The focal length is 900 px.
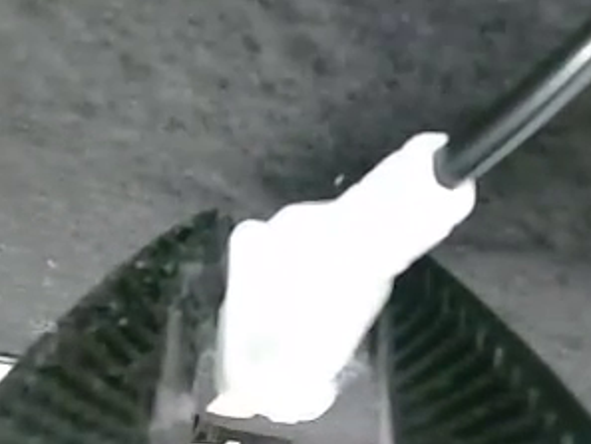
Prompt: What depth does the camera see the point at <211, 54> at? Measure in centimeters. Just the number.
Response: 10.1

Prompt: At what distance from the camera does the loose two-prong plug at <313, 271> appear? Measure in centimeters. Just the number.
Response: 11.2

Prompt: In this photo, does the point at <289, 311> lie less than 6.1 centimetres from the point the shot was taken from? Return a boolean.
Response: false

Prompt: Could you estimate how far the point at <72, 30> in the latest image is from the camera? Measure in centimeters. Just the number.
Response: 10.3

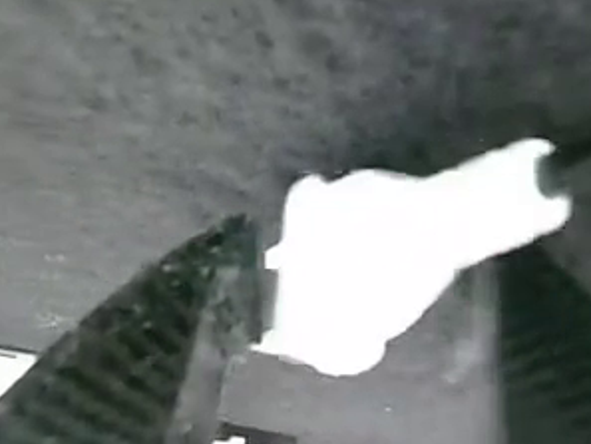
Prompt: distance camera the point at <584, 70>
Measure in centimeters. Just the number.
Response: 8.7

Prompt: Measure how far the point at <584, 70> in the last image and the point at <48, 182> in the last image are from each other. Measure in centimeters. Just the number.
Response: 8.9

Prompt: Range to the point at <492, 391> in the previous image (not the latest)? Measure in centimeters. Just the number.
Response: 9.9

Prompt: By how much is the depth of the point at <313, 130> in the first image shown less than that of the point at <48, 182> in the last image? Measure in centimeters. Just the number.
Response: 3.6

